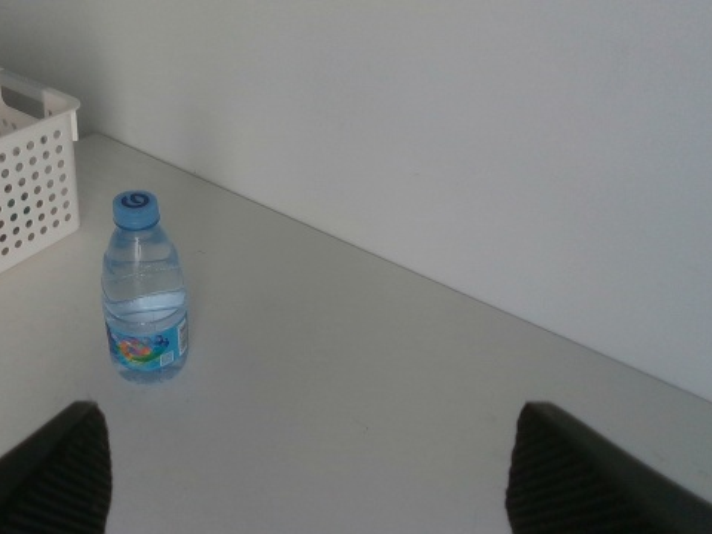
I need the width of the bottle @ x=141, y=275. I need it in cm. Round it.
6 cm
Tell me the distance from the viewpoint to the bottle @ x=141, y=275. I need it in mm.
496 mm
